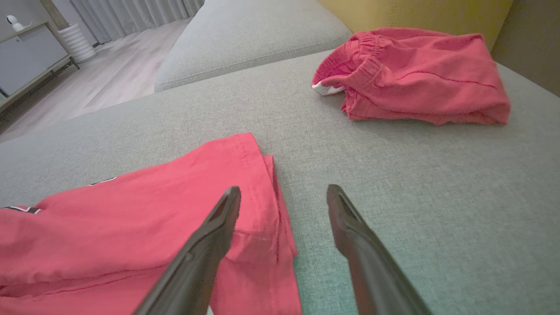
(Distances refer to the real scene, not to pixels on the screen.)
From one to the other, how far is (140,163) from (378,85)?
0.249m

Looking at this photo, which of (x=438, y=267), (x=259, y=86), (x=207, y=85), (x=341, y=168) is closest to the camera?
(x=438, y=267)

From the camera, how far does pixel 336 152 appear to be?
0.652 ft

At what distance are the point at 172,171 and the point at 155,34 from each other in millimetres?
3421

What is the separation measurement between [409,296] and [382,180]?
13.0 centimetres

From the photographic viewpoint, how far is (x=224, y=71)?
52.9 centimetres

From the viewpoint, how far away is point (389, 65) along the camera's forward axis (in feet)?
0.641

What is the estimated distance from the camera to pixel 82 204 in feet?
0.604

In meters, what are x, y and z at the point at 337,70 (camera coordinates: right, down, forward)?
(0.067, -0.122, 0.250)

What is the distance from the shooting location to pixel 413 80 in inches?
6.80

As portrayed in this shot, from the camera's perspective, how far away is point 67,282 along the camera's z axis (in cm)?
15.4

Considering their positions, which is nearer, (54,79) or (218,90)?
(218,90)

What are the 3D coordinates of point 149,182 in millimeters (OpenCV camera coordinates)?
(-121, 7, 197)

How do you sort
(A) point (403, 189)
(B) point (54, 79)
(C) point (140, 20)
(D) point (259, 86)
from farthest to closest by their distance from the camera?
1. (C) point (140, 20)
2. (B) point (54, 79)
3. (D) point (259, 86)
4. (A) point (403, 189)

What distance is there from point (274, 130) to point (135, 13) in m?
4.079

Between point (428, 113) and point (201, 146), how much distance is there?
0.688ft

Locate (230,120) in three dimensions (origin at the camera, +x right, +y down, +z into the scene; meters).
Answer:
(-0.059, -0.064, 0.256)

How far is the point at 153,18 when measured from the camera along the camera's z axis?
3.014 metres

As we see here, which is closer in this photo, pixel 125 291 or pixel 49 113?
pixel 125 291

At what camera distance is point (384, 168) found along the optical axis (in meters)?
0.181

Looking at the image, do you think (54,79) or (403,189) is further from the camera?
(54,79)

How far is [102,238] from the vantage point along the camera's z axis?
0.157 m

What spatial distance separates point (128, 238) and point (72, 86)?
2691 mm
